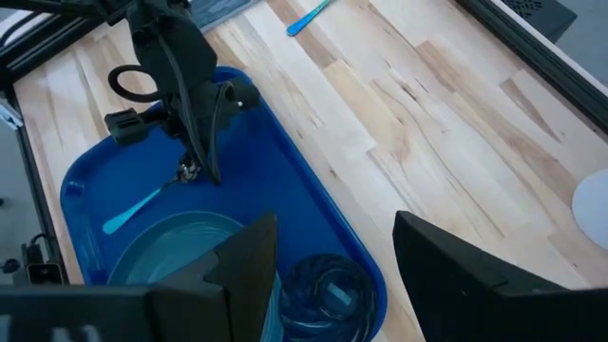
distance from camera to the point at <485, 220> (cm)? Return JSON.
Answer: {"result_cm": 37.5}
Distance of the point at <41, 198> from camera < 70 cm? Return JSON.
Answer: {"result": true}
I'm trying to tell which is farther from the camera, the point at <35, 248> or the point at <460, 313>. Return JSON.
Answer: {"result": "point at <35, 248>"}
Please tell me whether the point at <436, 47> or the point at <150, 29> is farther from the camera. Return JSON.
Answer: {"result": "point at <436, 47>"}
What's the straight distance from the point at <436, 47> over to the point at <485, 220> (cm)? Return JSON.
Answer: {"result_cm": 25.8}
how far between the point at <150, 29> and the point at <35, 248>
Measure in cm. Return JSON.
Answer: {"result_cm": 42.3}
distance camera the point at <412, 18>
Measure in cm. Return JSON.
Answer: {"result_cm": 47.7}
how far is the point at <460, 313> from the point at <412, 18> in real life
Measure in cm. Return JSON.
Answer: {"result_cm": 50.9}
